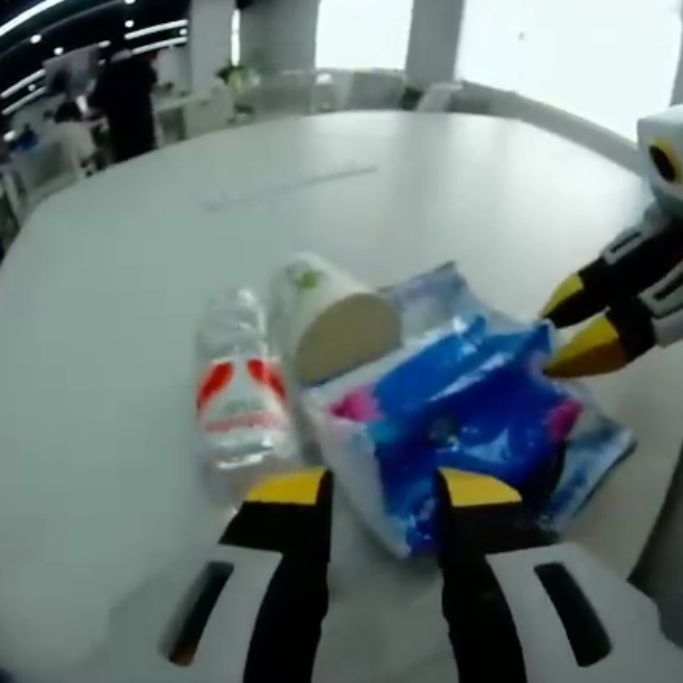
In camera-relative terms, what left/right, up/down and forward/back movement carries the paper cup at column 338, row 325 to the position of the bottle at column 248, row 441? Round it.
1 inch left, 2 inches down and 2 inches back

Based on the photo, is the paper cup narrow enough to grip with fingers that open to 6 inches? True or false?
true

